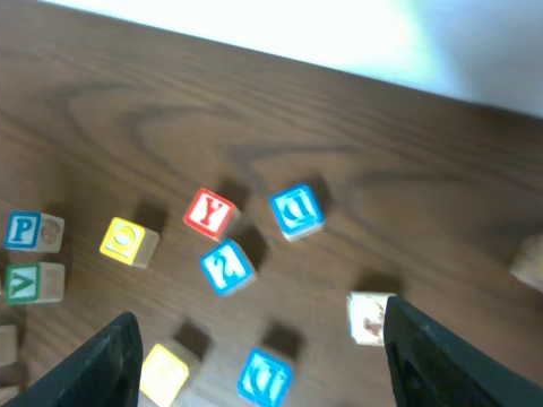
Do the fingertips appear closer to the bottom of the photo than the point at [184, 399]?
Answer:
No.
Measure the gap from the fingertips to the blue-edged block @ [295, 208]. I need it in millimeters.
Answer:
177 millimeters.
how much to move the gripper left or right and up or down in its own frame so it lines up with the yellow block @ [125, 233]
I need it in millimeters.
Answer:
97 millimeters left, then 67 millimeters down.
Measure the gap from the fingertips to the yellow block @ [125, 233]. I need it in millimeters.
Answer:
210 millimeters.
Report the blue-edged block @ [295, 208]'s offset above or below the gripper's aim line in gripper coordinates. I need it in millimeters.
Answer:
44 millimeters down.
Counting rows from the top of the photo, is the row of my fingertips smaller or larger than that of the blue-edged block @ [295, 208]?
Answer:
Larger.
